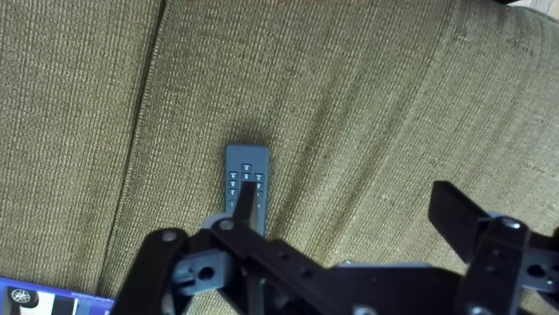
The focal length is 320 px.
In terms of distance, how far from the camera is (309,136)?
0.337 m

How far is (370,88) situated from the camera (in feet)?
1.057

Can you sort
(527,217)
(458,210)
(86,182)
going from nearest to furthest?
(458,210)
(86,182)
(527,217)

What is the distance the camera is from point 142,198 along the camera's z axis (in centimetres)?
35.6

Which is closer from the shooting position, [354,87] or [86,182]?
[354,87]

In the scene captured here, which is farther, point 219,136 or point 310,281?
point 219,136

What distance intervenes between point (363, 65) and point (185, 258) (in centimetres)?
26.9

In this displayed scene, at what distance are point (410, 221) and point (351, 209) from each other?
0.248 ft

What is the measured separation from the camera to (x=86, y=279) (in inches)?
15.01

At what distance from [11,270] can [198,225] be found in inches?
8.49

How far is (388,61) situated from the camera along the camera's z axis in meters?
0.317

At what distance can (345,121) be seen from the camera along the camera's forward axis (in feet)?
1.070

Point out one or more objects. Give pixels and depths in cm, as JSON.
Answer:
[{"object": "remote control", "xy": [246, 156], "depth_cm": 32.5}]

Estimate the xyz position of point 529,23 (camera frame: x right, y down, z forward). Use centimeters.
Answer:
(25.8, -14.1, 33.5)

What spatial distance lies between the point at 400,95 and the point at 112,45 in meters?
0.289

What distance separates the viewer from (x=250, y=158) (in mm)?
326

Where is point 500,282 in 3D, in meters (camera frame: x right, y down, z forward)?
(0.055, 0.031, 0.080)

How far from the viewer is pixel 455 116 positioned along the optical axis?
34.1 cm
